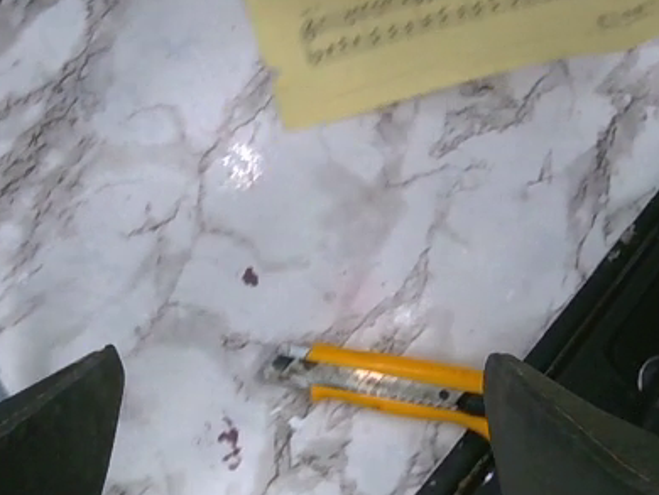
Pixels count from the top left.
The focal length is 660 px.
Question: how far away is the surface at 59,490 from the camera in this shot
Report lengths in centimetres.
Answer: about 11.3 centimeters

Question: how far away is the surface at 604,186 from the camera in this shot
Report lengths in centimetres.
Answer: about 39.2 centimeters

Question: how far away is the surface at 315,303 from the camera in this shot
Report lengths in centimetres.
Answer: about 34.1 centimeters

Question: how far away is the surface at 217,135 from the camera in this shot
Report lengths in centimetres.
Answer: about 34.1 centimeters

